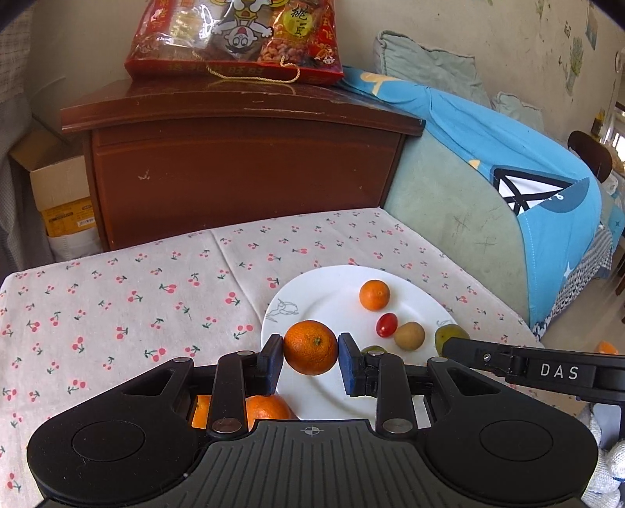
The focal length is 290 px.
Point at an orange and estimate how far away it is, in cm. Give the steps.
Location: (310, 346)
Edges: (310, 320), (310, 375)
Apparent size = 375 - 320 = 55 px
Actual size ≈ 2.8 cm
Distance = focal length · actual size / apparent size = 290 · 2.8 / 55 = 14.8 cm
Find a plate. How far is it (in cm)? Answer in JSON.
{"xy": [331, 281], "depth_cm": 29.9}
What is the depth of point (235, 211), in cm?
36.7
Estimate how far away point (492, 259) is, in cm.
33.7
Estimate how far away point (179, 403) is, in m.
0.071
